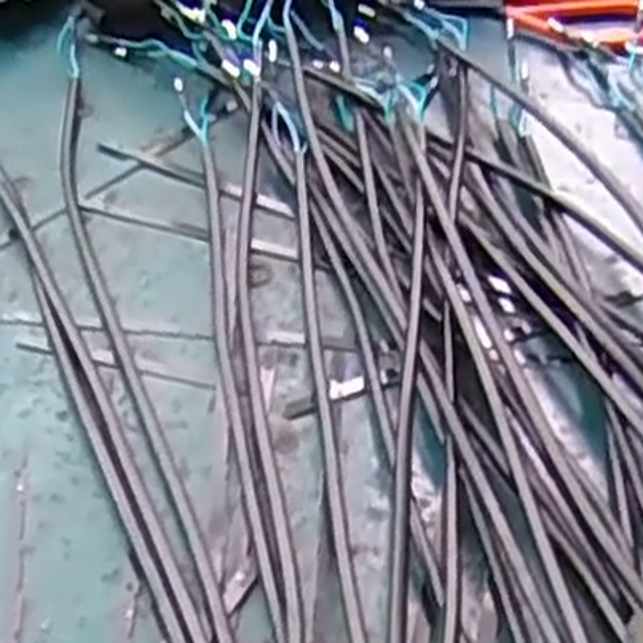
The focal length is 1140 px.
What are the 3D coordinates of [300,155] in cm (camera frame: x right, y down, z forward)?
(-0.8, -6.3, 43.2)

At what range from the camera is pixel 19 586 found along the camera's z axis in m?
0.31

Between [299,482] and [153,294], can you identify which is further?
[153,294]

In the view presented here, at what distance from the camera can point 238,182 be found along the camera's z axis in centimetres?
43.8

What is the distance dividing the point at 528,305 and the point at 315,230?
0.09 m

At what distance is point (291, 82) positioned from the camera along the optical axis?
1.524ft

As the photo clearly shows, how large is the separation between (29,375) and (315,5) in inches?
8.68

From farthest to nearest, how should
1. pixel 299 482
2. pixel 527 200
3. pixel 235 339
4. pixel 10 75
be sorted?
pixel 10 75
pixel 527 200
pixel 235 339
pixel 299 482

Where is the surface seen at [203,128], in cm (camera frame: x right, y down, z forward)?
(-4.7, -7.7, 45.4)

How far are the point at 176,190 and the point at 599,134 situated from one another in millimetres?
175

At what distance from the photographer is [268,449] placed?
348 mm

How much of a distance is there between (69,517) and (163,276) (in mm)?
103

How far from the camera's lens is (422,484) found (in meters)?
0.34

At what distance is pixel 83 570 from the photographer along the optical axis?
12.52 inches

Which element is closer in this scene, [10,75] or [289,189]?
[289,189]

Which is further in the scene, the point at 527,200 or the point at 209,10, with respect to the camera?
the point at 209,10

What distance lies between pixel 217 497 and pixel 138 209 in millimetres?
139

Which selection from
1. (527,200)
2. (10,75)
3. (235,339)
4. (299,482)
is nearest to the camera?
(299,482)

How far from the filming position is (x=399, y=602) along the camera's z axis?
0.31 m

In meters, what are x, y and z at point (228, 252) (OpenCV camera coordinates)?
(-0.033, -0.025, 0.410)

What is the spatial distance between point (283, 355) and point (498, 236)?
9.3cm

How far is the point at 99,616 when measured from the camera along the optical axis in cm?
30.7

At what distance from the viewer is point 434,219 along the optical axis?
38.1 cm
